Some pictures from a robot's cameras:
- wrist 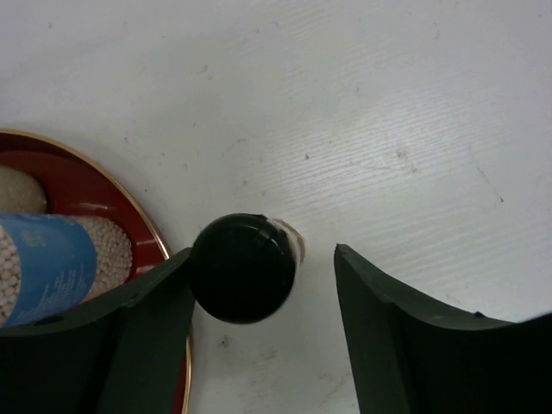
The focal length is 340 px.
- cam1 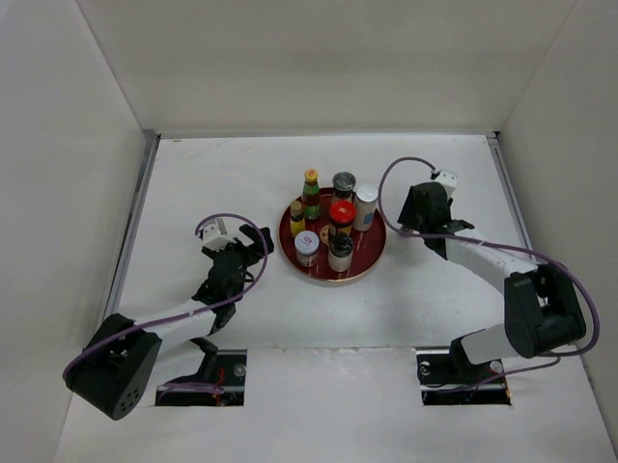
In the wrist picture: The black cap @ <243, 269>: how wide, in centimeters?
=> roughly 4.0 centimeters
